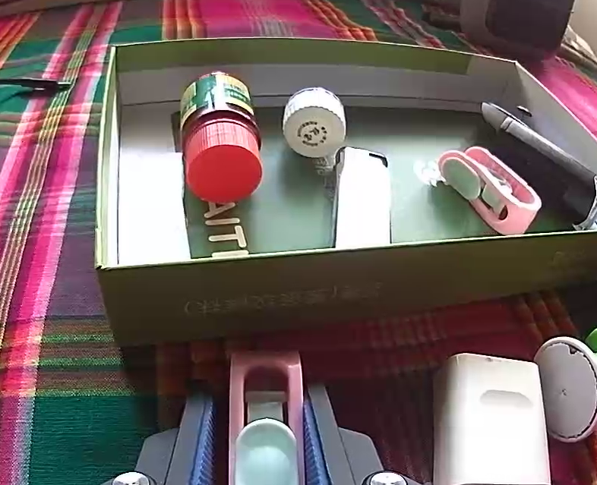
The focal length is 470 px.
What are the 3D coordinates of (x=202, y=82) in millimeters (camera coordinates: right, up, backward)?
(-39, 68, -186)

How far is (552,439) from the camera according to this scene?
0.131 metres

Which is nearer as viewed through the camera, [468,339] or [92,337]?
[92,337]

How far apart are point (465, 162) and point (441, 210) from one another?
0.025 metres

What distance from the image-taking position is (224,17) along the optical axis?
33.1cm

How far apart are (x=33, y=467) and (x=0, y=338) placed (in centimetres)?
4.6

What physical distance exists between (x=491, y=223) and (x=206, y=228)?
0.122 meters

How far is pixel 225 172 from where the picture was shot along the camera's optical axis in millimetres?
163

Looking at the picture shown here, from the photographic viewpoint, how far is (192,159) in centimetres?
15.9

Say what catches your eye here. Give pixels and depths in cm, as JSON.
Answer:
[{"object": "green box", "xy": [330, 291], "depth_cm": 13.3}, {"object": "white bar", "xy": [361, 196], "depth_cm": 17.7}, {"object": "white round cap", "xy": [313, 121], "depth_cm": 19.5}, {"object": "green-knobbed white stamp", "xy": [592, 382], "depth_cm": 11.3}, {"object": "red-capped bottle", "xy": [220, 139], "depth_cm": 15.9}, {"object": "white adapter", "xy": [490, 442], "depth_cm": 10.8}]

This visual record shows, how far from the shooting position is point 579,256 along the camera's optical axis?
164mm

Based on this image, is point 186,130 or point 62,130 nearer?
point 186,130

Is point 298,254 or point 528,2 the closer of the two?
point 298,254

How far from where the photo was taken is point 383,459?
12.0 cm

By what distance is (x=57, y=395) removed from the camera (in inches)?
4.59

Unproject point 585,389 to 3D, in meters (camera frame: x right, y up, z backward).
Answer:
(0.087, -0.041, -0.116)

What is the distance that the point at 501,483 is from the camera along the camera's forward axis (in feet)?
0.329

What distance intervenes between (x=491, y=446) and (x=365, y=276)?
0.193 feet
